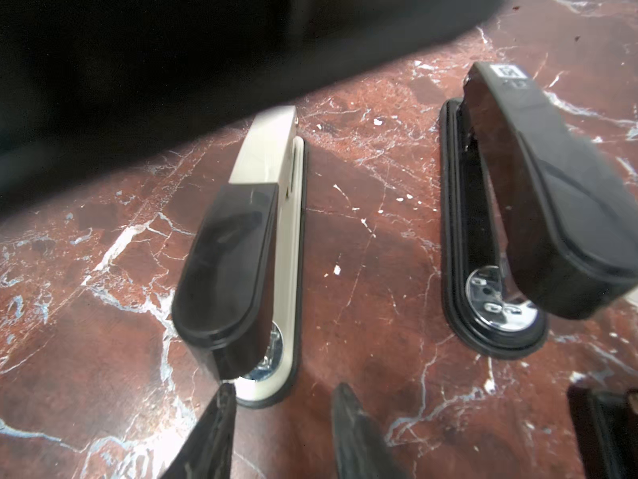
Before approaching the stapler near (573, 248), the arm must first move 8.7 cm to the right and 5.0 cm up.
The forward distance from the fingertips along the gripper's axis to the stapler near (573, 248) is 0.7 cm.
